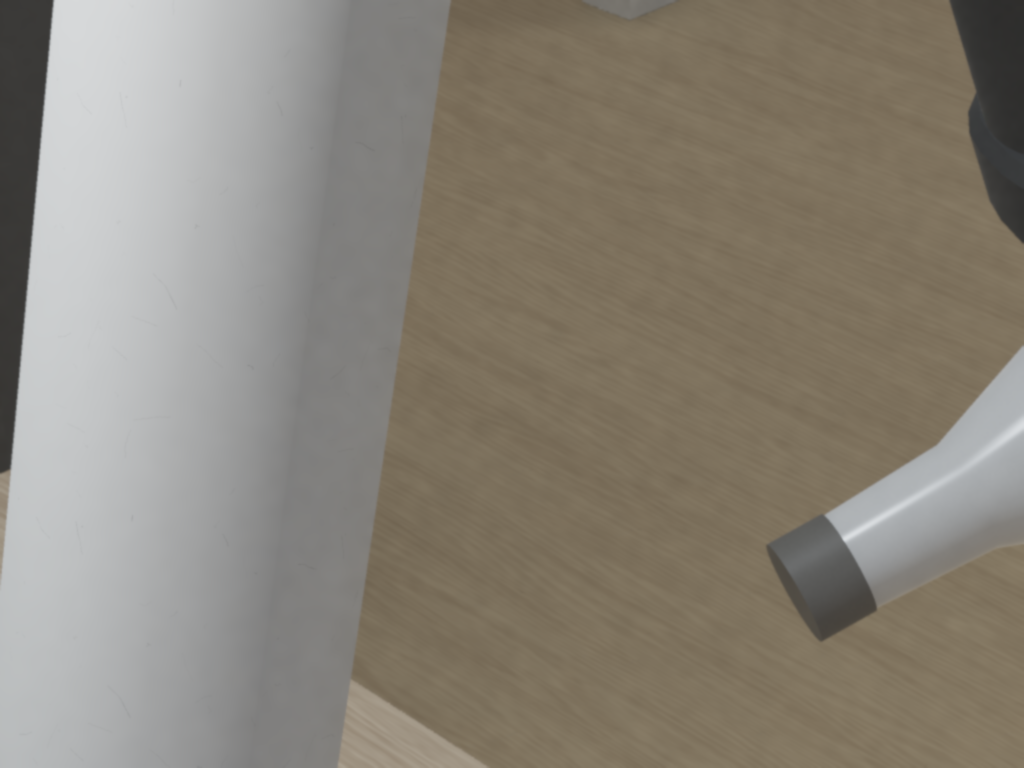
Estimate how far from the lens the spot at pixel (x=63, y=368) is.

57.9 cm

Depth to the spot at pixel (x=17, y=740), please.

61.5 cm

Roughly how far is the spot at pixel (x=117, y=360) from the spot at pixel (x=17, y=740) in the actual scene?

9.4 cm

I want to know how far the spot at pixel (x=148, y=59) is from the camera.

54.6 cm

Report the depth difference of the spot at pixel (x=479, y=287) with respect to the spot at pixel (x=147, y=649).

266.0 cm

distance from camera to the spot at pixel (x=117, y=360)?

57.0 cm

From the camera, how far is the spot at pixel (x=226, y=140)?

54.9 cm

